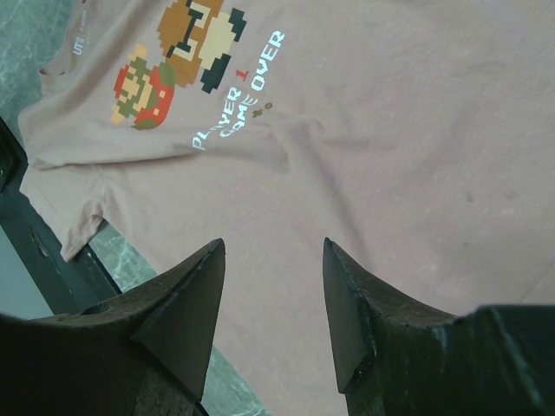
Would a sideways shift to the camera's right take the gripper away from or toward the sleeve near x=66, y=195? away from
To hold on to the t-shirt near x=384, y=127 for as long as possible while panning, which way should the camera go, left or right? right
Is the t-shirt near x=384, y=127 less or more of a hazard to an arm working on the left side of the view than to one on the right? less
